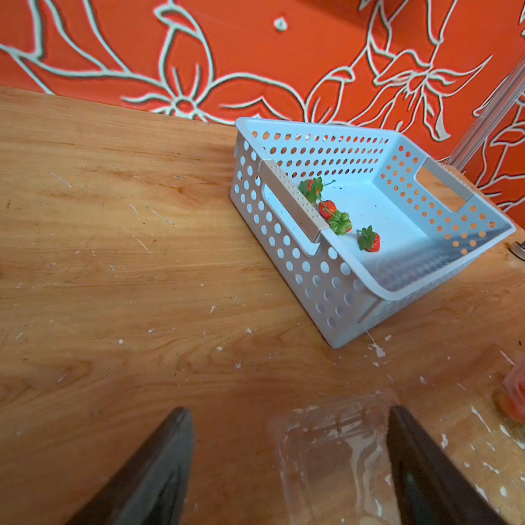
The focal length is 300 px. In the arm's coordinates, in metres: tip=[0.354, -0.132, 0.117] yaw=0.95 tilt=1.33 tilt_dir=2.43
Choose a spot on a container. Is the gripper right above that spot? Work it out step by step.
Container: at (353, 287)
Where the gripper would land: (225, 496)
Gap right in the image ≈ 0.056 m
Gap up in the image ≈ 0.098 m
Image right, in the arm's axes = (cos(yaw), sin(yaw)) = (cos(0.95), sin(0.95)) = (0.582, 0.813)
Image up, in the arm's axes = (-sin(yaw), cos(yaw)) = (-0.813, 0.582)
Move = gap right × image right + gap up × image up = 0.056 × (0.582, 0.813) + 0.098 × (-0.813, 0.582) = (-0.047, 0.103) m
Goal = tip + move = (0.354, -0.132) + (-0.047, 0.103) = (0.307, -0.029) m
Distance to move = √((-0.047)² + 0.103²) = 0.113 m
Lined up (within 0.02 m)? 0.113 ≥ 0.02, so no
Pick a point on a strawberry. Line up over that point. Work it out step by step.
Strawberry: at (368, 237)
Where the gripper would land: (225, 496)
Gap right in the image ≈ 0.127 m
Gap up in the image ≈ 0.236 m
Image right, in the arm's axes = (cos(yaw), sin(yaw)) = (cos(0.95), sin(0.95)) = (0.582, 0.813)
Image up, in the arm's axes = (-sin(yaw), cos(yaw)) = (-0.813, 0.582)
Move = gap right × image right + gap up × image up = 0.127 × (0.582, 0.813) + 0.236 × (-0.813, 0.582) = (-0.118, 0.241) m
Goal = tip + move = (0.354, -0.132) + (-0.118, 0.241) = (0.236, 0.109) m
Distance to move = √((-0.118)² + 0.241²) = 0.268 m
Lined up already (within 0.02 m)? 0.268 ≥ 0.02, so no
